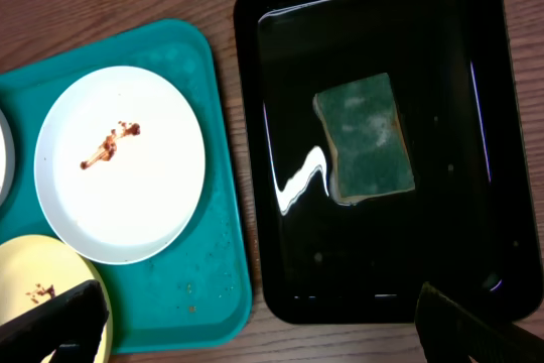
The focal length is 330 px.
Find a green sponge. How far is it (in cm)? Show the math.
Location: (365, 136)
Endpoints: (348, 83), (376, 195)
Size in the image = √((376 - 348)² + (195 - 83)²) = 115 px
Physical size ≈ 9.6 cm
Depth = focal length · physical size / size in the image = 330 · 9.6 / 115 = 27.5 cm
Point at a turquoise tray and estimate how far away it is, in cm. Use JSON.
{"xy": [212, 251], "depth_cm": 30.5}
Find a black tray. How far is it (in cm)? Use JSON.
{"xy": [443, 251], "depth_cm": 25.3}
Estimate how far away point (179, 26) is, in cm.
30.4
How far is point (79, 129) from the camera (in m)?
0.338
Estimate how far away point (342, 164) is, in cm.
27.3
